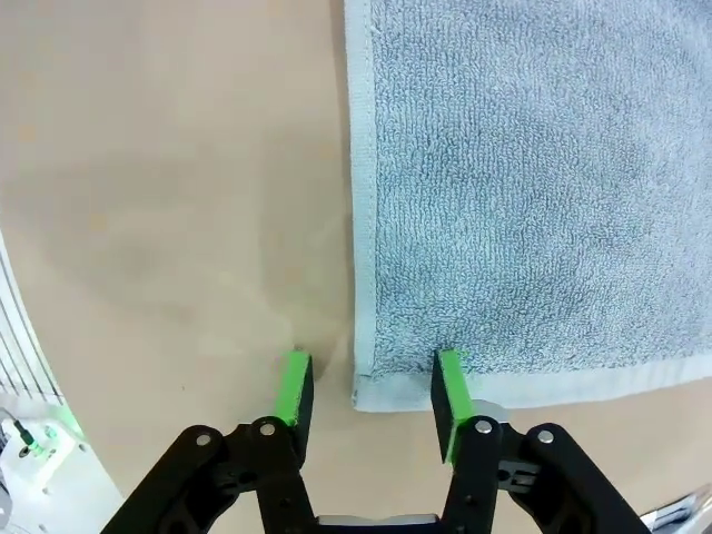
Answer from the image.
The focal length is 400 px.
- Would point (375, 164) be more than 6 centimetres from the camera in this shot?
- yes
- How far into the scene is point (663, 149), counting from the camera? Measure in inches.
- 4.5 inches
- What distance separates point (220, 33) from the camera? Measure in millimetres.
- 104 millimetres
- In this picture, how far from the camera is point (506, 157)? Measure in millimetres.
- 120 millimetres
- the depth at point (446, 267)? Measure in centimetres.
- 13.7 centimetres
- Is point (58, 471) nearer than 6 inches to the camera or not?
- no
